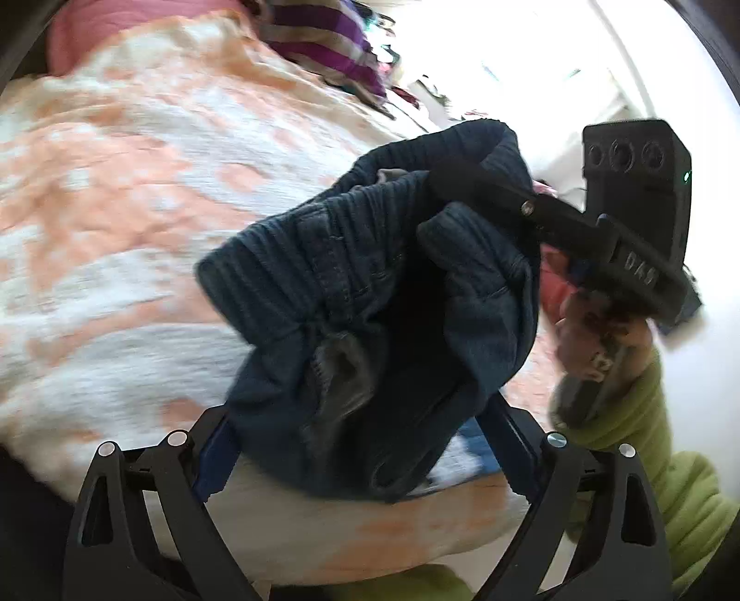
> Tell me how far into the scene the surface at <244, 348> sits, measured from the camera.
The depth of the surface at <244, 348> is 5.7 inches.
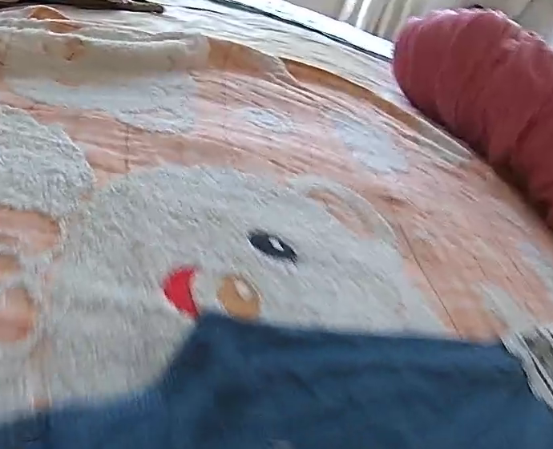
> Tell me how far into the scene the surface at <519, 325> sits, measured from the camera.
The depth of the surface at <519, 325> is 14.9 inches.
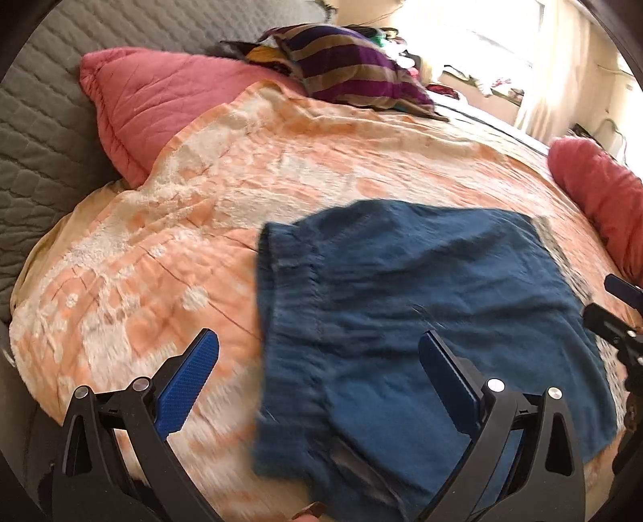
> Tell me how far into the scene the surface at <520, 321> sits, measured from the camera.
The depth of the surface at <520, 321> is 7.5 inches.
